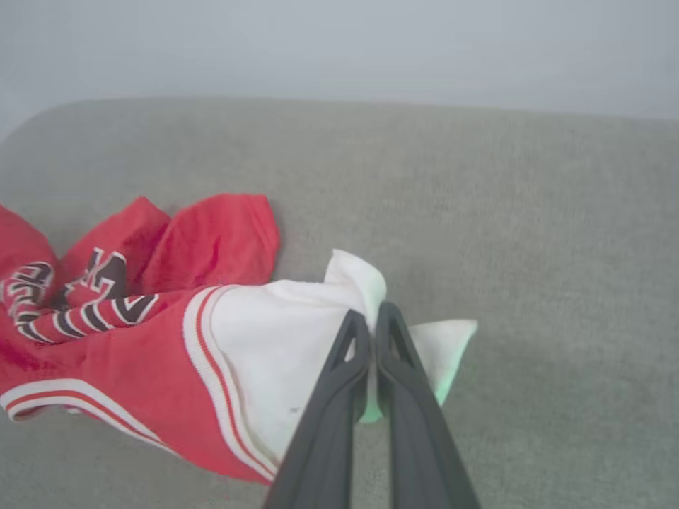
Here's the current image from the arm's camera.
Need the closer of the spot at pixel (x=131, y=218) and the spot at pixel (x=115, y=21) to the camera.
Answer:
spot at pixel (x=131, y=218)
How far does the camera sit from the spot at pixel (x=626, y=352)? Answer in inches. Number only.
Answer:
7.4
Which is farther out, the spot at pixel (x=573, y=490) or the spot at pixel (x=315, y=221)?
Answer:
spot at pixel (x=315, y=221)
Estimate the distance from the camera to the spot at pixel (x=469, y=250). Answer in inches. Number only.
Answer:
9.5
